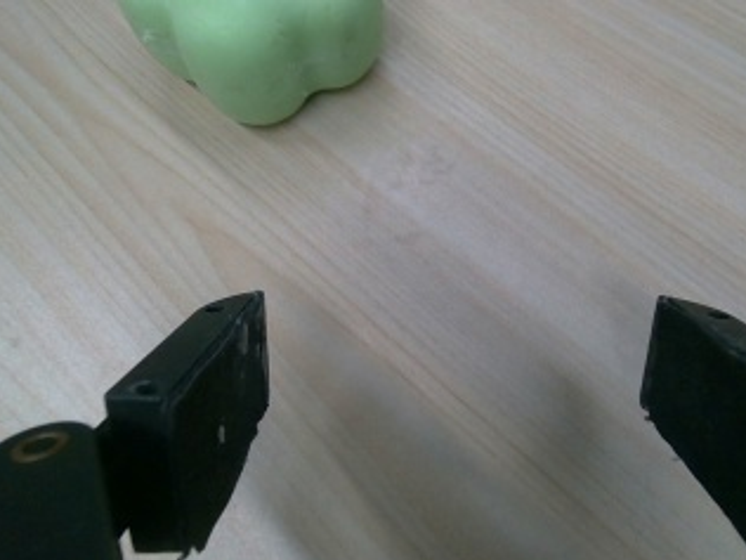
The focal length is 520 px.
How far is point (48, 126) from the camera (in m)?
0.147
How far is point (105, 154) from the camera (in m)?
0.144
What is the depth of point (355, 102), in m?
0.147
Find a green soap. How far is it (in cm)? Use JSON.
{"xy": [265, 53], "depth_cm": 11.7}
